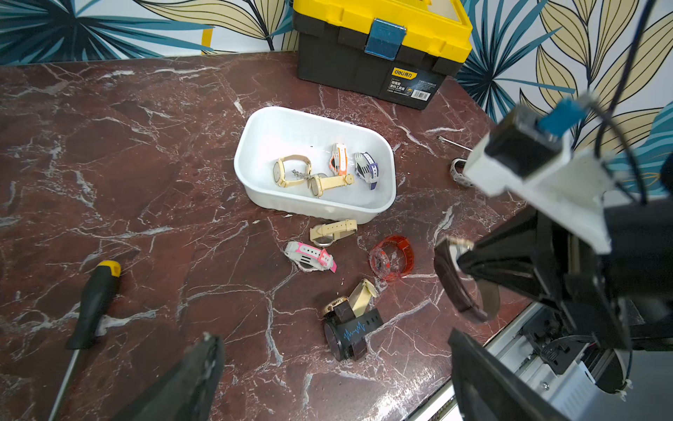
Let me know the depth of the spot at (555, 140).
13.3 cm.
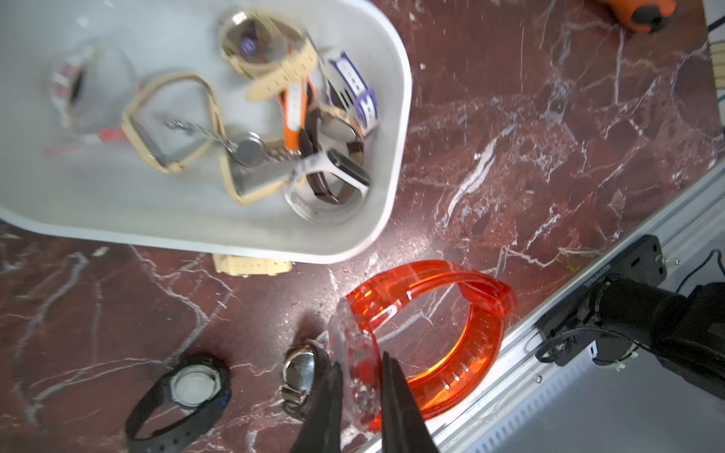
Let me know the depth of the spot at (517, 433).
33.8 cm.
